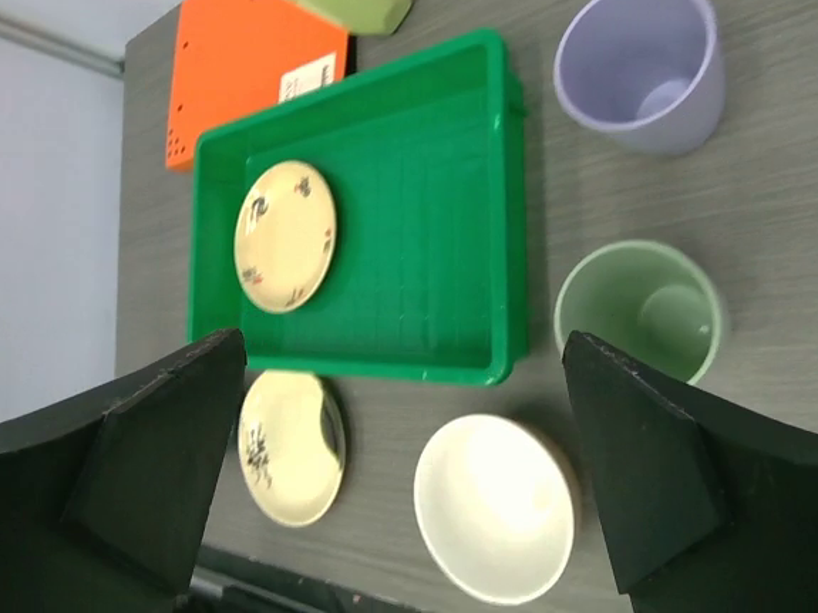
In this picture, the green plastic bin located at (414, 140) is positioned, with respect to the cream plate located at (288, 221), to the right.
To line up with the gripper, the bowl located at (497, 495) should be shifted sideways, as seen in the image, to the left.
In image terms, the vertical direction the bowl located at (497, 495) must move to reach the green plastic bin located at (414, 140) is up.
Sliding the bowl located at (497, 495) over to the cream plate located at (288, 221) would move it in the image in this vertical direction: up.
